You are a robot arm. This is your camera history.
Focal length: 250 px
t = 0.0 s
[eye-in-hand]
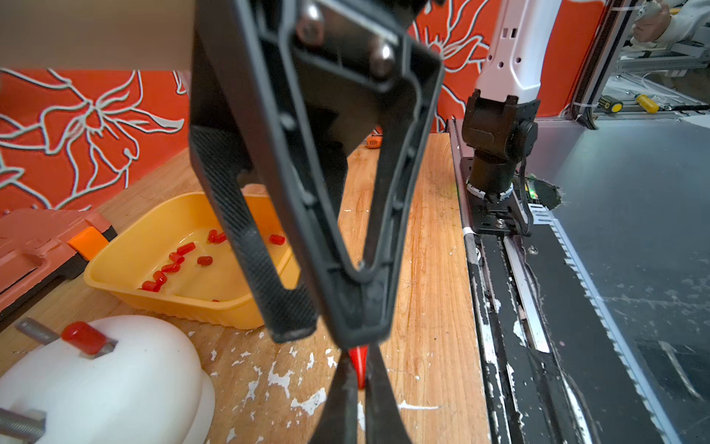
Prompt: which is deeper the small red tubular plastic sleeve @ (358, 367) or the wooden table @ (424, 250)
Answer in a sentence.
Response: For the small red tubular plastic sleeve @ (358, 367) versus the wooden table @ (424, 250), the deeper object is the wooden table.

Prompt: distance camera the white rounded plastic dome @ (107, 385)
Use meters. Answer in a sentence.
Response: The range from the camera to the white rounded plastic dome @ (107, 385) is 0.16 meters.

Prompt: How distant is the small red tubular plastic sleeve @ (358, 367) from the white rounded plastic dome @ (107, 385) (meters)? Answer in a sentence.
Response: The 3D distance between the white rounded plastic dome @ (107, 385) and the small red tubular plastic sleeve @ (358, 367) comes to 0.17 meters.

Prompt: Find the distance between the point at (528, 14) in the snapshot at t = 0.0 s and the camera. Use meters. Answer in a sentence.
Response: The camera sees the point at (528, 14) in the snapshot at t = 0.0 s at a depth of 0.26 meters.

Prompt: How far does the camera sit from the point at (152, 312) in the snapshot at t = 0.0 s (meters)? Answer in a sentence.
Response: The estimated depth of the point at (152, 312) in the snapshot at t = 0.0 s from the camera is 0.32 meters.

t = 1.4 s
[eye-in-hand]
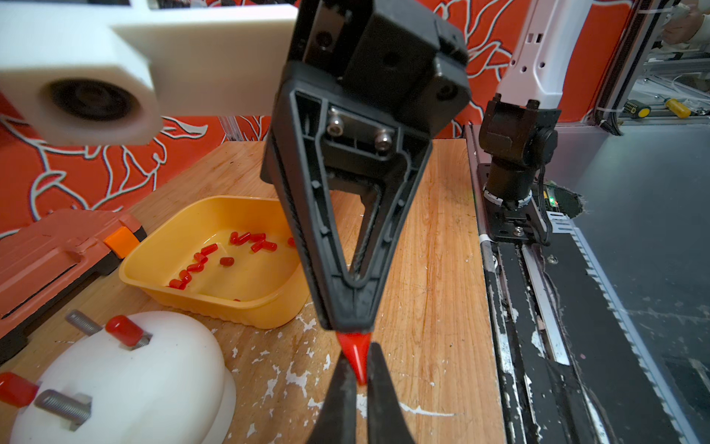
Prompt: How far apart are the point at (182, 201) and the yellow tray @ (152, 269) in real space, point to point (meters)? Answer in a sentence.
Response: The straight-line distance between the point at (182, 201) and the yellow tray @ (152, 269) is 0.25 meters.

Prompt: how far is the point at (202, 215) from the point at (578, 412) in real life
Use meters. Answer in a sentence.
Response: The segment joining the point at (578, 412) and the point at (202, 215) has a length of 0.50 meters.

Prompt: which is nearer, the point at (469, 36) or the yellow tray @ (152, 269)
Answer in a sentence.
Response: In the comparison between the point at (469, 36) and the yellow tray @ (152, 269), the closer to the camera is the yellow tray @ (152, 269).

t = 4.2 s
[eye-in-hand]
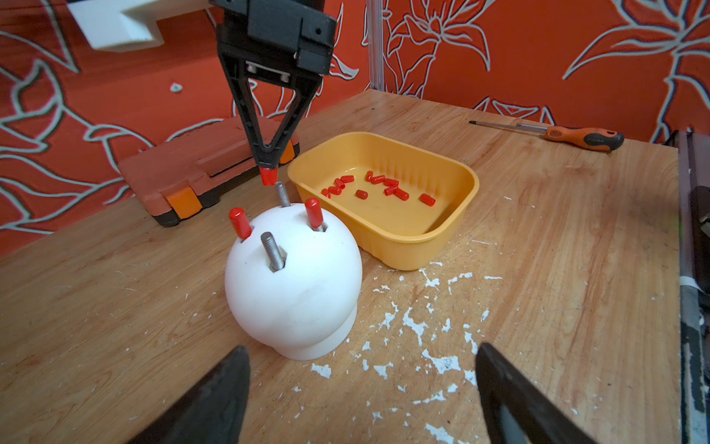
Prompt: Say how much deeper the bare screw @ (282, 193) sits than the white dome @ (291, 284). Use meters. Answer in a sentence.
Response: The extra depth of the bare screw @ (282, 193) over the white dome @ (291, 284) is 0.03 meters.

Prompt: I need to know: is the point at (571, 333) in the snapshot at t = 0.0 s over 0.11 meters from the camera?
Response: Yes

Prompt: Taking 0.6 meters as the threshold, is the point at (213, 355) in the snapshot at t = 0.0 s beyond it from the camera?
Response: No

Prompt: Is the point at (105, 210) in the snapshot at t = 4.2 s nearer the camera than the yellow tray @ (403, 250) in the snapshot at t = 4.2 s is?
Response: No

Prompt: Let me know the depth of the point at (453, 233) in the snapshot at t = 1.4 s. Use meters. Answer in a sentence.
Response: The camera is separated from the point at (453, 233) in the snapshot at t = 1.4 s by 0.37 meters.

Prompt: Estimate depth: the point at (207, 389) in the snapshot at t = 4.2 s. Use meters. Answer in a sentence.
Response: The photo places the point at (207, 389) in the snapshot at t = 4.2 s at a depth of 0.08 meters.

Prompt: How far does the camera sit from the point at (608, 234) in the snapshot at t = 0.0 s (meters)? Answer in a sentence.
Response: Measured from the camera, the point at (608, 234) in the snapshot at t = 0.0 s is 0.33 meters away.

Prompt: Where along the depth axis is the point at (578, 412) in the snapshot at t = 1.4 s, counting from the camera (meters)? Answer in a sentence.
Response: The camera is separated from the point at (578, 412) in the snapshot at t = 1.4 s by 0.21 meters.

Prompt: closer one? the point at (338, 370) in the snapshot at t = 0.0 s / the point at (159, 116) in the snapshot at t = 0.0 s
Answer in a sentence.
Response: In the depth comparison of the point at (338, 370) in the snapshot at t = 0.0 s and the point at (159, 116) in the snapshot at t = 0.0 s, the closer one is the point at (338, 370) in the snapshot at t = 0.0 s.

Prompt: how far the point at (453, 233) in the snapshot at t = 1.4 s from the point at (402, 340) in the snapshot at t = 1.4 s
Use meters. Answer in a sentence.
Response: The direct distance between the point at (453, 233) in the snapshot at t = 1.4 s and the point at (402, 340) in the snapshot at t = 1.4 s works out to 0.18 meters.

